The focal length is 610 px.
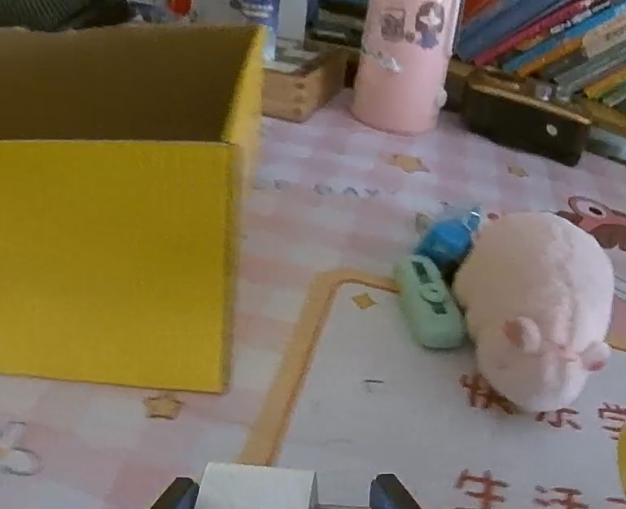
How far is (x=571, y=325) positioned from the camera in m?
0.24

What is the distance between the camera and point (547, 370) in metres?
0.24

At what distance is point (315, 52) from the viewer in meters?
0.61

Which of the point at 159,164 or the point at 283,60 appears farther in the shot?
the point at 283,60

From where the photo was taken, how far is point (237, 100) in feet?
0.78

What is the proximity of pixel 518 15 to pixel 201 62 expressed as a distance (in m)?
0.45

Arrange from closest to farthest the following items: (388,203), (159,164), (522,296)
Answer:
(159,164) < (522,296) < (388,203)

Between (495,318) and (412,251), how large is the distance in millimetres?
123

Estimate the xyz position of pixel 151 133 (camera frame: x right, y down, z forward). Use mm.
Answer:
(-110, -86, 405)

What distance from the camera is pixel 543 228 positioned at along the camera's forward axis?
28.0 cm

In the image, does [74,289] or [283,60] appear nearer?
[74,289]

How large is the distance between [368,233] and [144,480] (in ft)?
0.75

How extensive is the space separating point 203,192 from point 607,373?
242mm

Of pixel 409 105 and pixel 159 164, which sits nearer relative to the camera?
pixel 159 164

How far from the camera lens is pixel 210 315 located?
0.774 ft

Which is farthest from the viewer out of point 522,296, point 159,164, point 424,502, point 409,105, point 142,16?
point 142,16

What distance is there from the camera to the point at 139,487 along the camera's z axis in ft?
0.70

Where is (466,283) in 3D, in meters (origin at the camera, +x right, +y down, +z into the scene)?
(0.079, 0.013, 0.306)

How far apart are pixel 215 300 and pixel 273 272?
114 mm

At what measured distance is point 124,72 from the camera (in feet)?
1.25

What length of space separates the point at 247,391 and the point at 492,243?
139 mm

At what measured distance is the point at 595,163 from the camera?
23.51 inches

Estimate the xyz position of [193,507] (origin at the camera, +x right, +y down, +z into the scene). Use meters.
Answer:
(-0.027, 0.056, 0.125)
